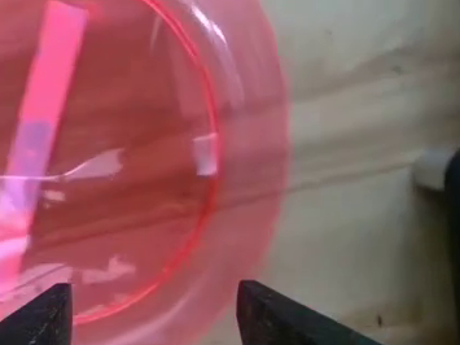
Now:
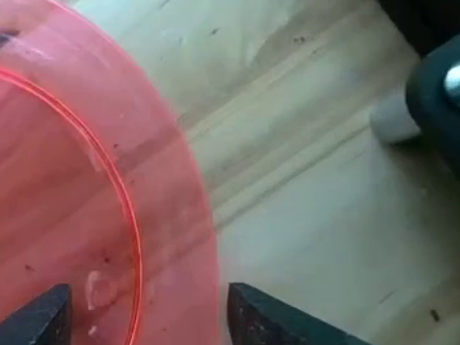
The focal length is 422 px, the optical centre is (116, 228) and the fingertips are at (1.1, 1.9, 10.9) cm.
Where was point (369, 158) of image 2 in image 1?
[396, 191]
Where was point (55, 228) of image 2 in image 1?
[149, 151]
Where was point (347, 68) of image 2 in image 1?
[419, 110]
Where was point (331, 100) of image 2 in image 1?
[392, 132]
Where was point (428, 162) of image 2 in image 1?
[437, 210]
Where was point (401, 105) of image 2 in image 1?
[442, 162]
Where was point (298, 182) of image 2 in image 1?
[331, 189]
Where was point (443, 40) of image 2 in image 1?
out of view
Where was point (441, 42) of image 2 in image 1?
out of view
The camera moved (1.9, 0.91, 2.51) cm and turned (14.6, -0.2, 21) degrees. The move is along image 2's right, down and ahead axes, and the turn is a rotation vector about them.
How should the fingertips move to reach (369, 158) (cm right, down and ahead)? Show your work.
In image 1: (396, 191)
Lens distortion: small
With the camera's turn undone = (396, 191) rotated by (-14.6, 0.2, -21) degrees = (380, 199)
Parallax in y = 199 − 158 = 41 px
Pixels from centre = 199 − 228 = -29 px
Depth = (focal length × move down − pixels from centre × move ahead) / parallax = (422 × 0.91 − (-29) × 2.51) / 41 = (384.02 − (-72.79)) / 41 = 456.81 / 41 = 11.1 cm
Right of the camera = (x − centre x) × depth / focal length = (369 − 116) × 11.1 / 422 = 6.7 cm
Down from the camera = (y − centre y) × depth / focal length = (158 − 228) × 11.1 / 422 = -1.8 cm
Offset = (right, down, depth) − fingertips = (6.7, -1.8, 11.1) − (1.1, 1.9, 10.9) = (5.6, -3.7, 0.2) cm
If I closed now, would that point be between the fingertips? no
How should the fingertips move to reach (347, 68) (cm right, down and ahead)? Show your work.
In image 1: (419, 110)
Lens distortion: small
With the camera's turn undone = (419, 110) rotated by (-14.6, 0.2, -21) degrees = (361, 125)
Parallax in y = 125 − 68 = 57 px
Pixels from centre = 125 − 228 = -103 px
Depth = (focal length × move down − pixels from centre × move ahead) / parallax = (422 × 0.91 − (-103) × 2.51) / 57 = (384.02 − (-258.53)) / 57 = 642.55 / 57 = 11.3 cm
Right of the camera = (x − centre x) × depth / focal length = (347 − 116) × 11.3 / 422 = 6.2 cm
Down from the camera = (y − centre y) × depth / focal length = (68 − 228) × 11.3 / 422 = -4.3 cm
Offset = (right, down, depth) − fingertips = (6.2, -4.3, 11.3) − (1.1, 1.9, 10.9) = (5.1, -6.2, 0.4) cm
If I closed now, would that point be between the fingertips? no
